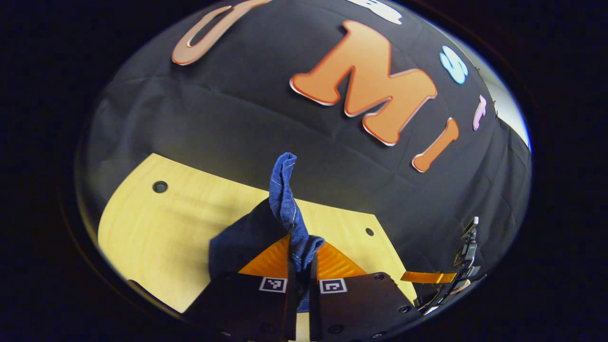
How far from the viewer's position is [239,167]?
49.1 centimetres

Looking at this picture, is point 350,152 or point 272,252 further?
point 350,152

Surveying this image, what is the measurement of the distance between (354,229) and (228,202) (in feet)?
1.874

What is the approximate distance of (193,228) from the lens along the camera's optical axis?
0.324m

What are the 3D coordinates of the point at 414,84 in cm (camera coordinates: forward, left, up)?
(26.6, -31.3, 28.6)

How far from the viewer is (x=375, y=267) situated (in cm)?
48.8

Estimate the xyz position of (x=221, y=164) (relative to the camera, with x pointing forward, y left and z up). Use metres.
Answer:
(0.470, 0.283, 0.040)

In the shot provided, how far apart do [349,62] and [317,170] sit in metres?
0.396

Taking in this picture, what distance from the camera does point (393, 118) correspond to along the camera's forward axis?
35.8cm

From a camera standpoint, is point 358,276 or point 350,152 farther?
point 350,152

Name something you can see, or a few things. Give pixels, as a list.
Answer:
- jeans (285, 199)

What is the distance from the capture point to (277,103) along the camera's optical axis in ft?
1.105

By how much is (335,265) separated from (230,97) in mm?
424

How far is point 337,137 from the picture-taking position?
16.40 inches

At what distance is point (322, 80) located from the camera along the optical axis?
0.947ft

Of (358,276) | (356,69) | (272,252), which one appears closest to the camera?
(358,276)

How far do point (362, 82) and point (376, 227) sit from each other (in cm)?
81.0

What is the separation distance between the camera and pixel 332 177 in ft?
1.819
